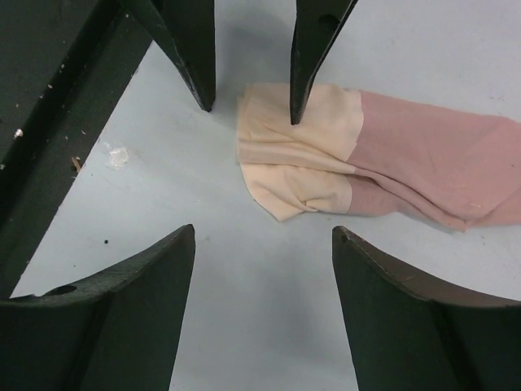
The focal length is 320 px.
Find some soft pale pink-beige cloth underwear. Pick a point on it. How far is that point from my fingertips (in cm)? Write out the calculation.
Where the fingertips would meet: pixel (261, 233), depth: about 14.9 cm
Soft pale pink-beige cloth underwear: pixel (366, 154), depth: about 21.3 cm
Ahead = object depth - fingertip depth = 21.3 - 14.9 = 6.4 cm
Right of the fingertips: about 7.0 cm
Down from the fingertips: about -4.6 cm
Total distance = sqrt(ahead^2 + right^2 + down^2) = sqrt(6.4^2 + 7.0^2 + (-4.6)^2) = 10.5 cm
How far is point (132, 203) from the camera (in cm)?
19.2
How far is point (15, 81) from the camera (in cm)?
17.8
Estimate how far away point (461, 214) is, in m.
0.226
